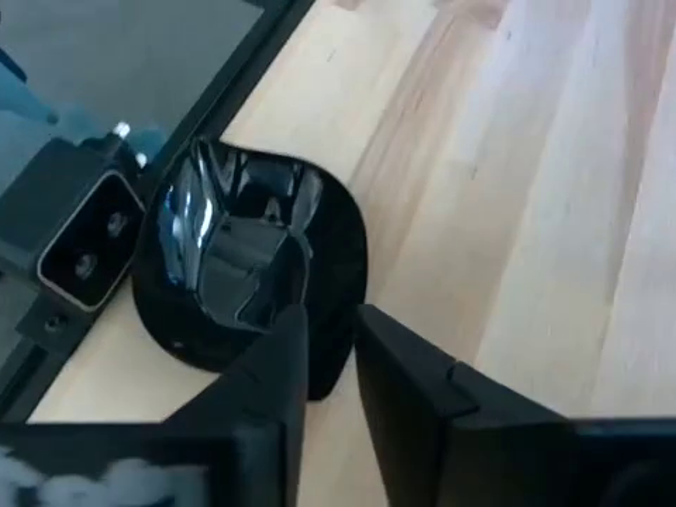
Straight-line distance, the glossy black mini plate at pixel (249,268) to pixel (349,228): 1.6 inches.
Straight-line distance, pixel (152,269) to pixel (123,406): 2.1 inches.
Straight-line distance, pixel (631,257) to pixel (434,461): 7.4 inches.
Straight-line distance, pixel (316,288) to pixel (57,238): 3.4 inches.
